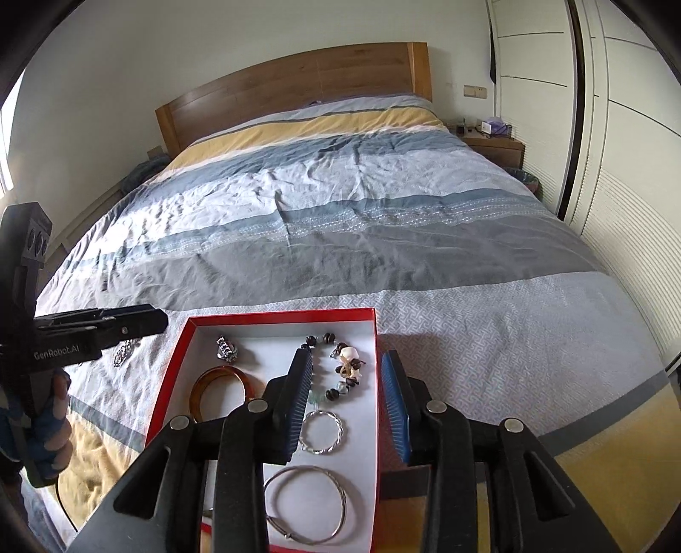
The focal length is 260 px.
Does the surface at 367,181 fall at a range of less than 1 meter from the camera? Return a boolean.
true
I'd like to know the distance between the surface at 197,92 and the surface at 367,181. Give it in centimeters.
around 161.7 centimeters
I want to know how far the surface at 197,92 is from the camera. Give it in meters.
around 1.163 meters
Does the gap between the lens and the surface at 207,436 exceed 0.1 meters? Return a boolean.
false
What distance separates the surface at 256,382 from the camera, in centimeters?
around 23.1 centimeters
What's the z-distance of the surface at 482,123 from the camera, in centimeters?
around 123.8 centimeters
